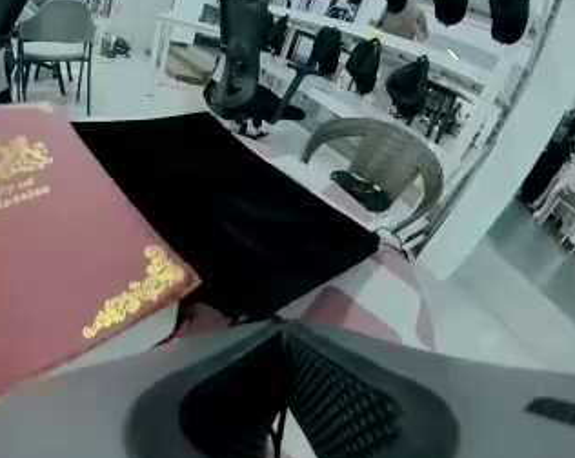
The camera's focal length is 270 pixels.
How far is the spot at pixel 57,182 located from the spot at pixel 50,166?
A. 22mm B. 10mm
A. 22mm
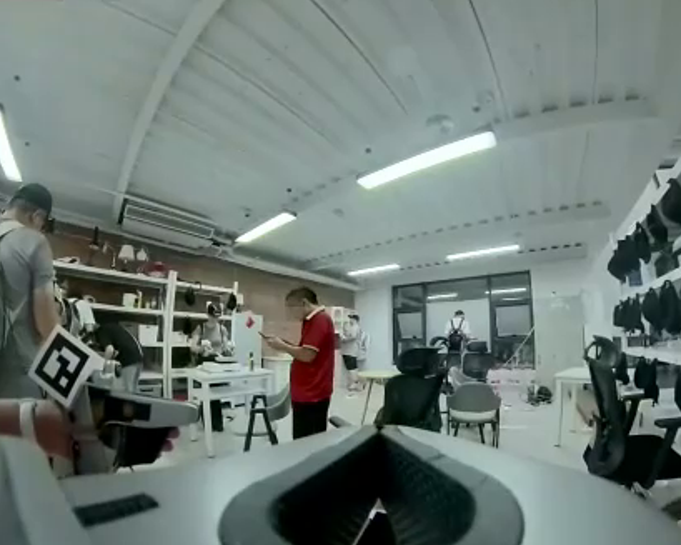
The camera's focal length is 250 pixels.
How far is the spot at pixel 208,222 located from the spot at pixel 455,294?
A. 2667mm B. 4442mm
B. 4442mm
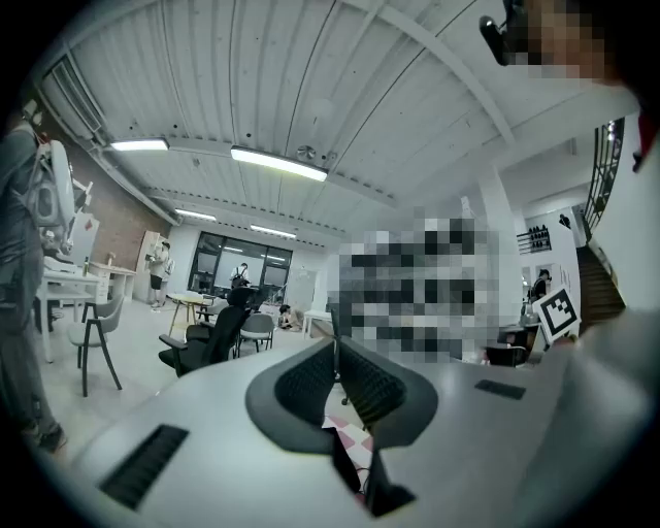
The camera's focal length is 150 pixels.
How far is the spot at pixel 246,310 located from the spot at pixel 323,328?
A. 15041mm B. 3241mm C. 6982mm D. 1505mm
B. 3241mm
